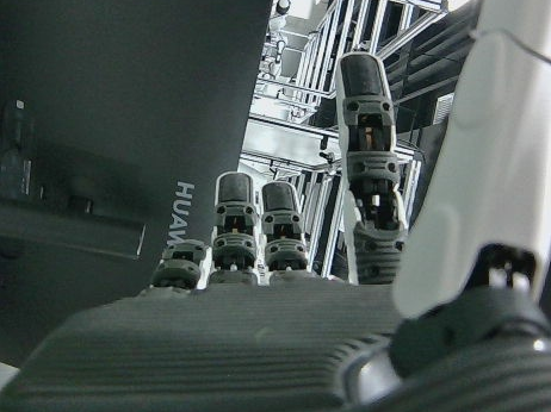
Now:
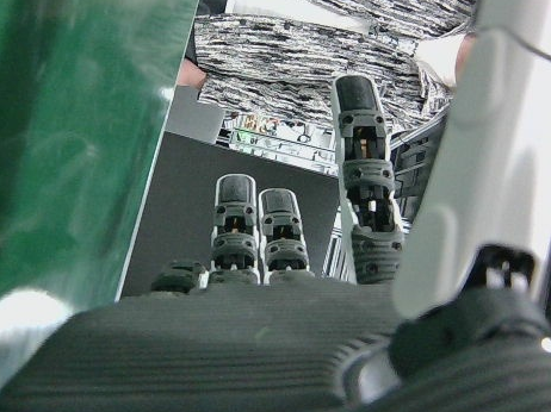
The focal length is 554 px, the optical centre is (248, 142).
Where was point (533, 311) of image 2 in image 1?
on the gripper
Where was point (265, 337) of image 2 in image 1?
on the gripper
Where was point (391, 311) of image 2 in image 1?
on the gripper
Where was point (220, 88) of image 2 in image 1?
out of view
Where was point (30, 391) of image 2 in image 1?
on the gripper
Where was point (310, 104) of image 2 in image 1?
out of view
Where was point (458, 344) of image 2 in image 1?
on the gripper
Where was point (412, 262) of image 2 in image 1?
on the gripper
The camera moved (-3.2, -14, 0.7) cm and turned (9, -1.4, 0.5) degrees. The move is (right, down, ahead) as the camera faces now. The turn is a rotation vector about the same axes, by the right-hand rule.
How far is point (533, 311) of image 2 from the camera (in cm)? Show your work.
Same point in image 1: it moves with the camera, so can't triangulate
Depth ≈ 7.2 cm
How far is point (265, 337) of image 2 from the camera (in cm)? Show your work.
Same point in image 1: it moves with the camera, so can't triangulate
Depth ≈ 8.7 cm
